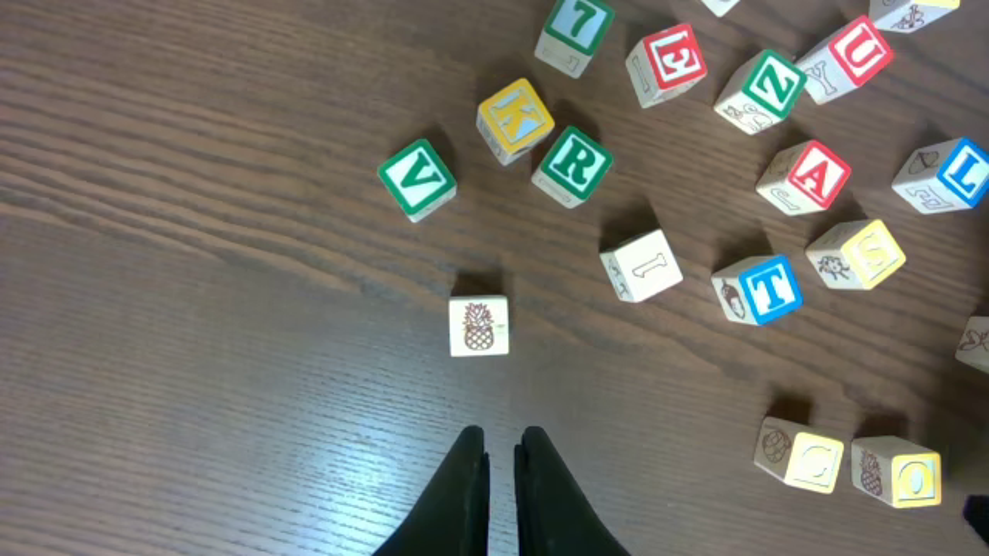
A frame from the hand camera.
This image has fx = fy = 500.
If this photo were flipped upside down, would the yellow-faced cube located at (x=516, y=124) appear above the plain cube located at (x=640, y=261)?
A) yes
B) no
B)
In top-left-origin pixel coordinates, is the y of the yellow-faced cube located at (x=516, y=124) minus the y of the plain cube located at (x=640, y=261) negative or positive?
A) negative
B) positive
A)
